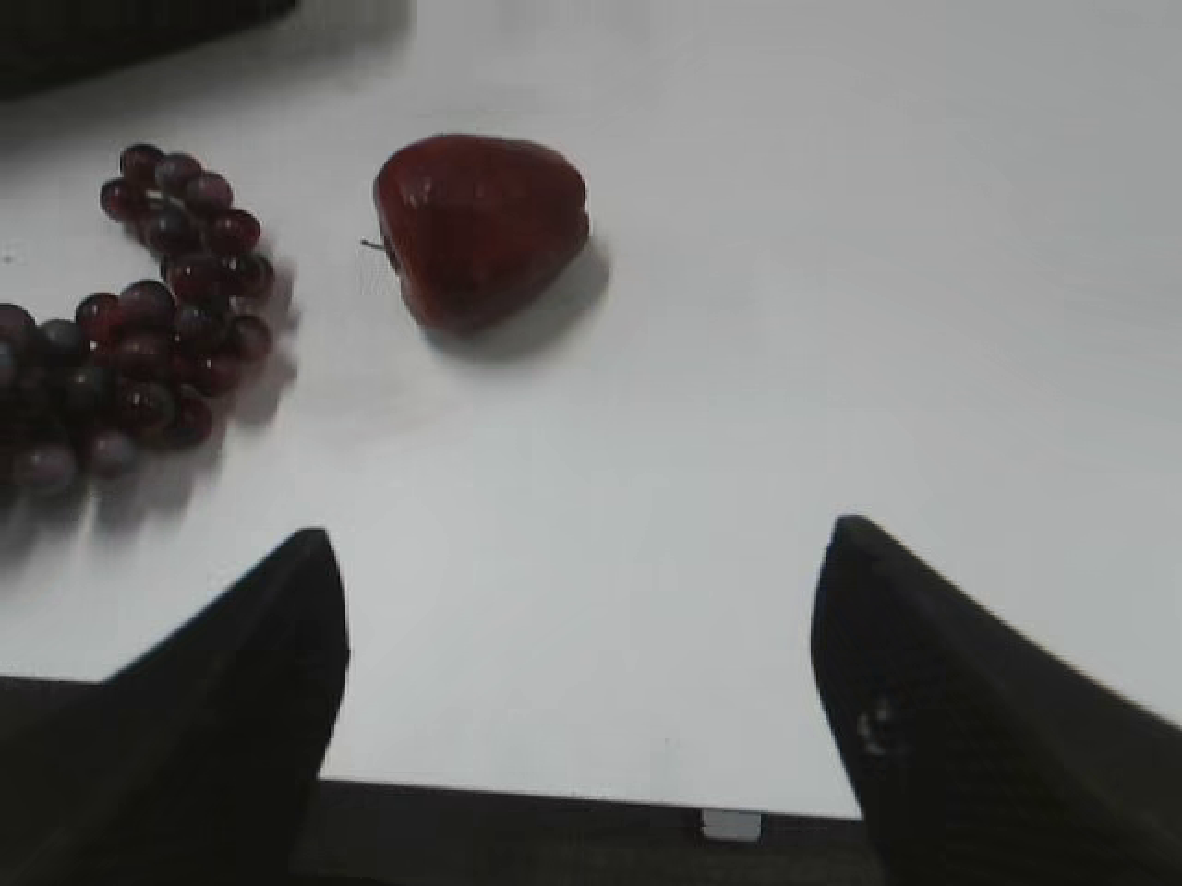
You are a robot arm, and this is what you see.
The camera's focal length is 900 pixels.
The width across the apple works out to 7.7 cm.
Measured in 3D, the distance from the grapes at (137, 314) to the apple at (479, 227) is 12.1 cm.
